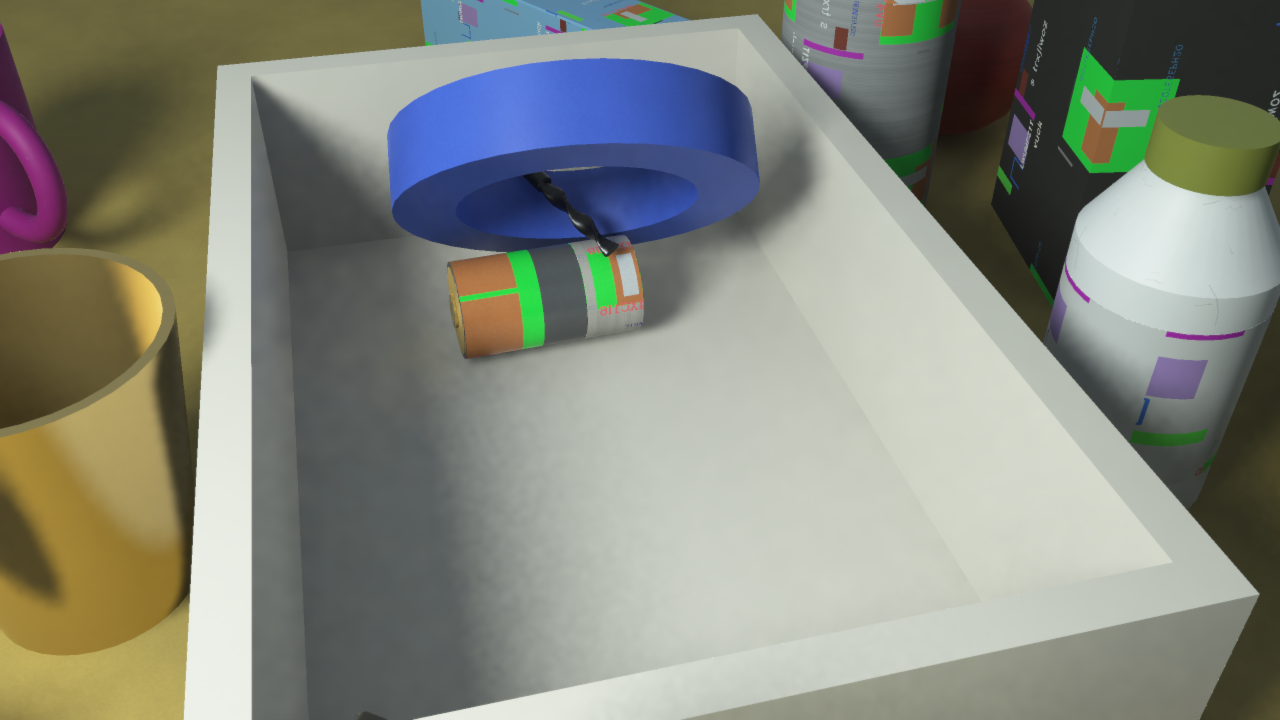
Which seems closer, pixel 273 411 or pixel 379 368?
pixel 273 411

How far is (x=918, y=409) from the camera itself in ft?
1.129

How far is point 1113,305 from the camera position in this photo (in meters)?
0.315

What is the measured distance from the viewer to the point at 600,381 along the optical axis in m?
0.397

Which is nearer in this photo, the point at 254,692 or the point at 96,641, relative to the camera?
the point at 254,692

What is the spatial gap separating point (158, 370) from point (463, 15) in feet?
1.128

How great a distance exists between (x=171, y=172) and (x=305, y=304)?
0.130 m

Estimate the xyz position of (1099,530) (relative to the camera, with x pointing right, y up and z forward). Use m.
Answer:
(0.101, -0.037, 0.262)

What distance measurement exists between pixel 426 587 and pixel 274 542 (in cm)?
5.8

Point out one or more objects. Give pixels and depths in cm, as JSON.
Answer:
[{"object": "cup", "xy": [93, 455], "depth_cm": 27.0}, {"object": "battery", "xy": [544, 296], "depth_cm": 39.1}]

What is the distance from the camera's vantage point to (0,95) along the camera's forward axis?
42.7cm

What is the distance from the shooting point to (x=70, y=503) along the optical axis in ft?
0.900

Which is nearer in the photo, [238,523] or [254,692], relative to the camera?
[254,692]

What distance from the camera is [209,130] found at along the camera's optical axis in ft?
1.785

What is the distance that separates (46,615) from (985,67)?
399 millimetres

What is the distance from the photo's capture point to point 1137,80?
1.249 ft

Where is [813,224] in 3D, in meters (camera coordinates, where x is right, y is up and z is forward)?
(0.059, 0.046, 0.404)

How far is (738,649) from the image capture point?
310 millimetres
